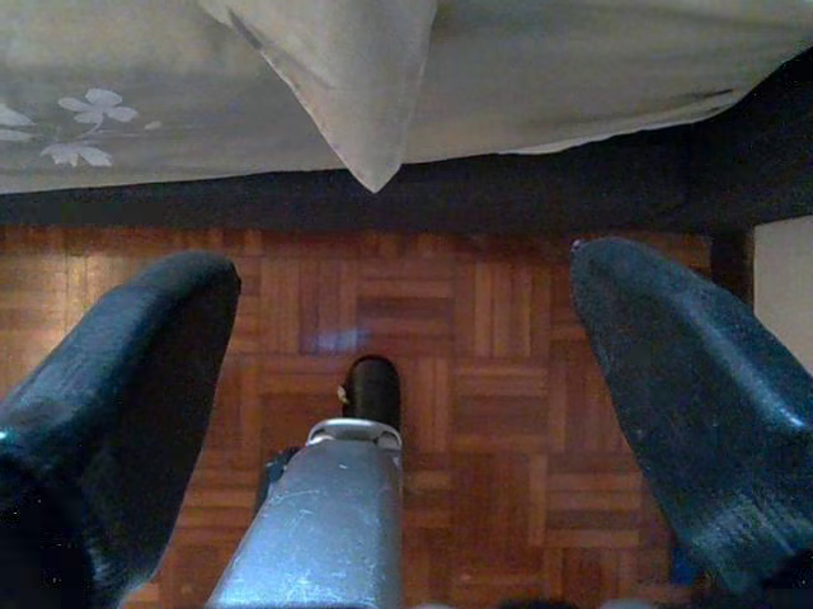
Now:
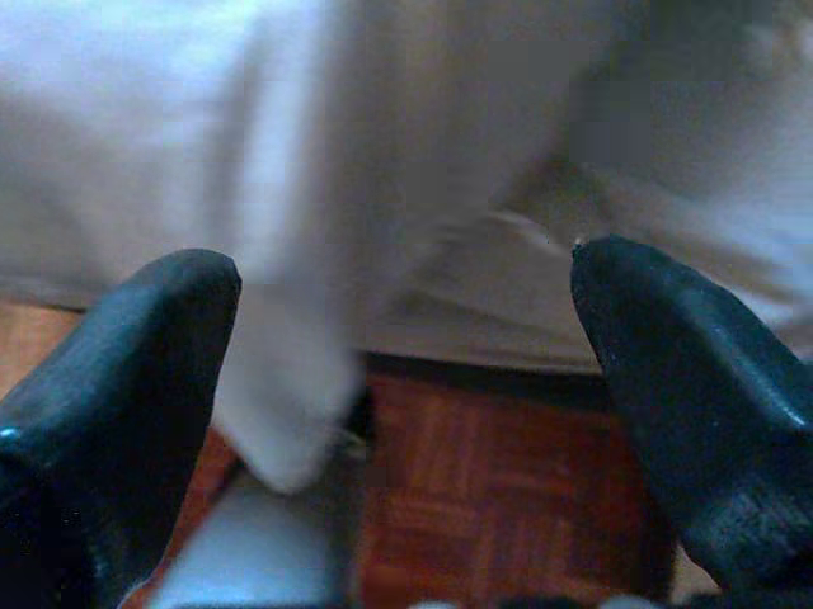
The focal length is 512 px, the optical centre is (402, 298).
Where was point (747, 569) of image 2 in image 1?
on the gripper
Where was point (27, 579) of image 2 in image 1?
on the gripper
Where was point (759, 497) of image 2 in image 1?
on the gripper
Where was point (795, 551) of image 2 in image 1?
on the gripper
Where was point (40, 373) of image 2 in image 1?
on the gripper
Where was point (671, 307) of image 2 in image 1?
on the gripper
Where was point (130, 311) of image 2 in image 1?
on the gripper
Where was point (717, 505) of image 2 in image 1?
on the gripper
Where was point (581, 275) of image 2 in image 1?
on the gripper
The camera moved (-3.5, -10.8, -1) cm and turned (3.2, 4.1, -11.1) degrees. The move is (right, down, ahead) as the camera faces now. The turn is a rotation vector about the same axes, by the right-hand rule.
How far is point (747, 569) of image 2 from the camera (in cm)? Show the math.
Same point in image 1: it moves with the camera, so can't triangulate
Depth ≈ 6.0 cm
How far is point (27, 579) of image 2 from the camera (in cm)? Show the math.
Same point in image 1: it moves with the camera, so can't triangulate
Depth ≈ 5.3 cm
